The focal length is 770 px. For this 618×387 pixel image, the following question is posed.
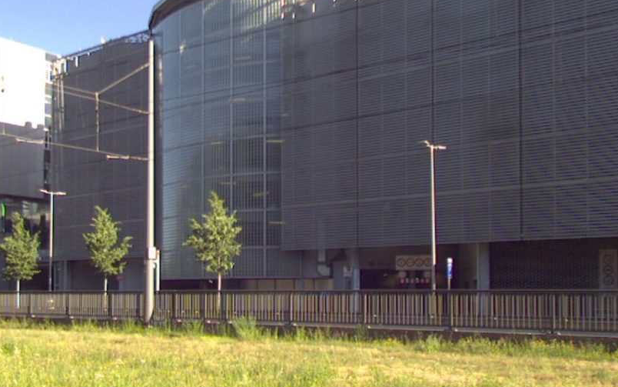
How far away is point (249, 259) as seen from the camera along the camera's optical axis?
56275 mm

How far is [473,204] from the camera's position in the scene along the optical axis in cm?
4835

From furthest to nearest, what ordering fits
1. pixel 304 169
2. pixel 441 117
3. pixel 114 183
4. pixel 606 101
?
pixel 114 183
pixel 304 169
pixel 441 117
pixel 606 101

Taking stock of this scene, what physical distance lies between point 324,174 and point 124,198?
1881 cm

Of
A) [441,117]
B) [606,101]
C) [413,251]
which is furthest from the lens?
[413,251]

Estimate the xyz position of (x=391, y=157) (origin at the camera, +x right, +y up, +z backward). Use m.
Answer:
(5.13, 2.19, -51.04)

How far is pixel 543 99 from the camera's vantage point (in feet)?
152

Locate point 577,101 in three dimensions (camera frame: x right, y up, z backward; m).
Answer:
(14.49, 4.73, -45.15)

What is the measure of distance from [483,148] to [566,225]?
7032mm

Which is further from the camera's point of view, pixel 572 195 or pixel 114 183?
pixel 114 183

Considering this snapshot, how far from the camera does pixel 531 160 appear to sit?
46.1 meters

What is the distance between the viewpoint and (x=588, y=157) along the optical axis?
146 feet

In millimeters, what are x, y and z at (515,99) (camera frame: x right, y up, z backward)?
(11991, 5273, -48310)

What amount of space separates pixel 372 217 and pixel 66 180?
3233cm

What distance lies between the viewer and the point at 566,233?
44708 mm

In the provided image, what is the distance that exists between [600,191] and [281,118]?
22.2 meters

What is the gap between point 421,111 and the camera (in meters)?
50.1

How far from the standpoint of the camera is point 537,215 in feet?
149

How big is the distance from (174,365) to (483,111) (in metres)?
37.7

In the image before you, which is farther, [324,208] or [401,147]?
[324,208]

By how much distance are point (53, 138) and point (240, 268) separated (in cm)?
2649

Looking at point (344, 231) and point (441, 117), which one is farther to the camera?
point (344, 231)

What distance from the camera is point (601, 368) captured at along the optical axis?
14.7m
